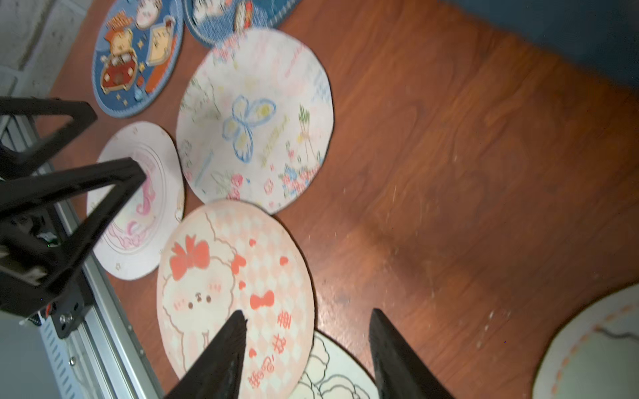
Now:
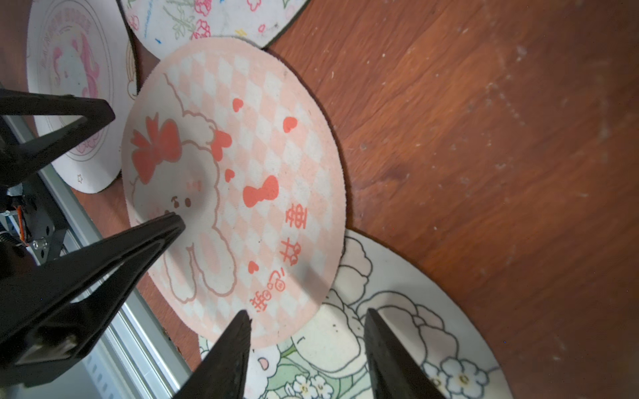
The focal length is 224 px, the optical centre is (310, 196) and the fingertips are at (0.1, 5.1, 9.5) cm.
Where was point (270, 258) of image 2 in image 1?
[265, 347]
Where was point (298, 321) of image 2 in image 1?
[281, 395]
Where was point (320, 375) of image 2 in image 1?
out of view
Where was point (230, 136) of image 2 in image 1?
[245, 260]
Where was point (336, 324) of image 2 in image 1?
[306, 398]
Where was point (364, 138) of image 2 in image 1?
[325, 277]
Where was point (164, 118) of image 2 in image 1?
[200, 239]
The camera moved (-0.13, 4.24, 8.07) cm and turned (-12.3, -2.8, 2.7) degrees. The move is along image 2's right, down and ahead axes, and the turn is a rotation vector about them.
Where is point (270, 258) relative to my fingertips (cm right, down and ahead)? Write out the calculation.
Match in image 1: (265, 347)
Lens distortion: small, but non-square pixels can throw off triangulation
Depth by eye ≈ 12.7 cm
Right of the camera ≈ -2.3 cm
Down from the camera ≈ 3.3 cm
Offset = (right, down, depth) - fingertips = (-2.3, 3.3, 12.7) - (0.1, 5.1, 9.5) = (-2.4, -1.8, 3.2) cm
Between the fingers? no
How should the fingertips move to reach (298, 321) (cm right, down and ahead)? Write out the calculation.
Match in image 1: (281, 395)
Lens distortion: small
Corrected for the turn = (281, 395) rotated by (12.3, 2.8, -2.7) degrees = (302, 322)
Disparity in x = 302 - 298 = 4 px, too small to triangulate
Depth by eye ≈ 12.5 cm
Right of the camera ≈ -0.6 cm
Down from the camera ≈ 6.5 cm
Offset = (right, down, depth) - fingertips = (-0.6, 6.5, 12.5) - (0.1, 5.1, 9.5) = (-0.7, 1.4, 3.0) cm
Between the fingers? no
